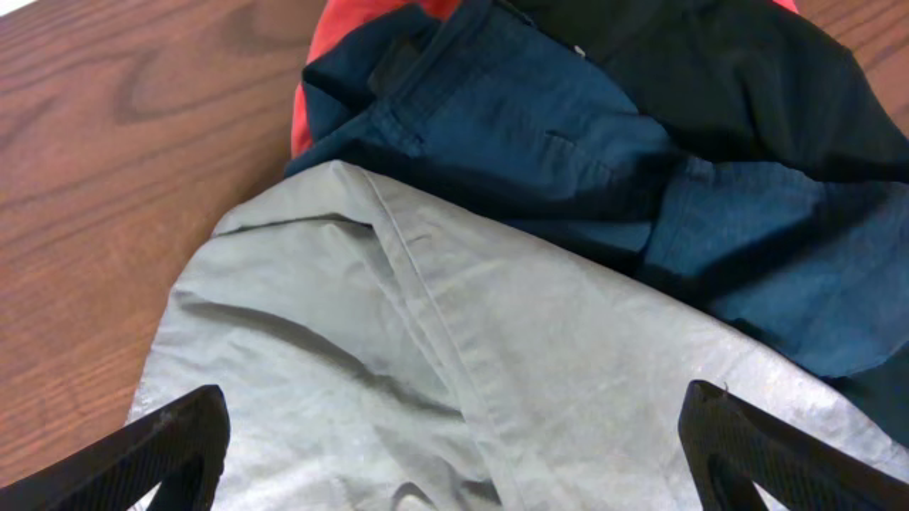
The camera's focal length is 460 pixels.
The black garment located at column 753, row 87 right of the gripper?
Yes
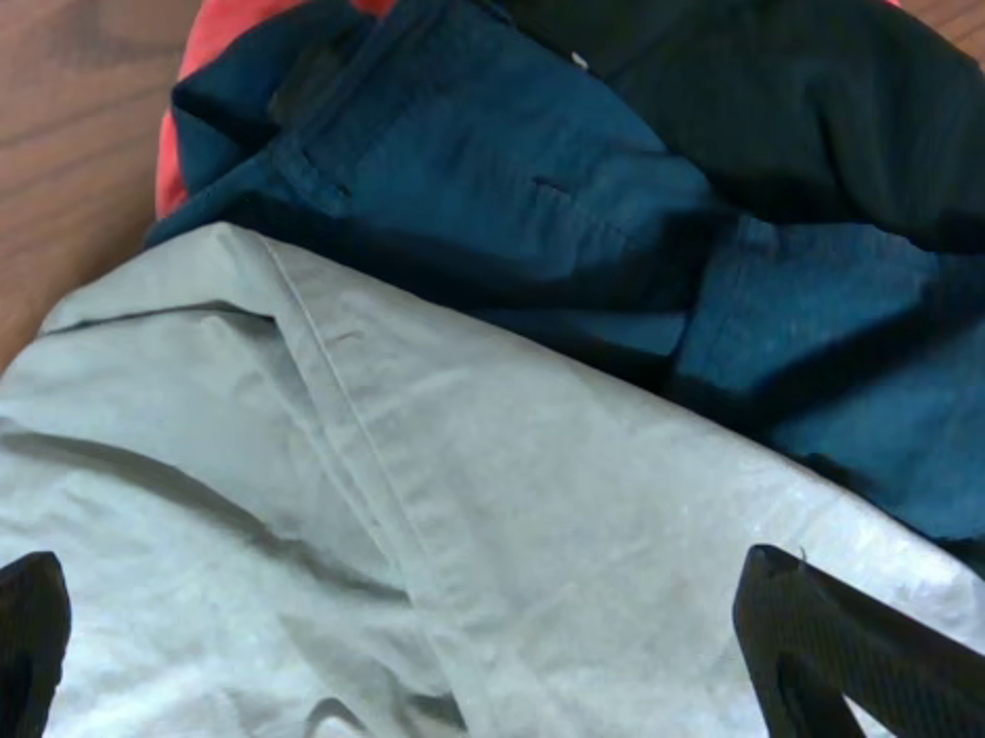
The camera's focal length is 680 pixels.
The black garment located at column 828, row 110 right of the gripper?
Yes
